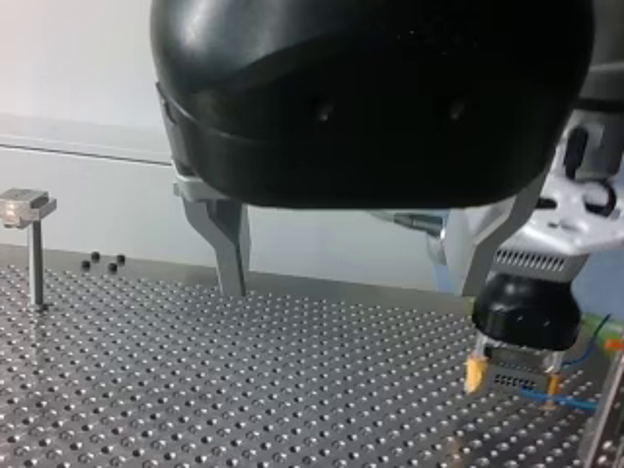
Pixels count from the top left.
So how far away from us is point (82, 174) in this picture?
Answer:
~44.4 in
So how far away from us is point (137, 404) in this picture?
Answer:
~16.8 in
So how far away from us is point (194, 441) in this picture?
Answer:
~15.5 in
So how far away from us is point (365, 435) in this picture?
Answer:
~16.7 in
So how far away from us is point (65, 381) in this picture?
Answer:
~17.5 in
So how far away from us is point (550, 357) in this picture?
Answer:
~16.9 in
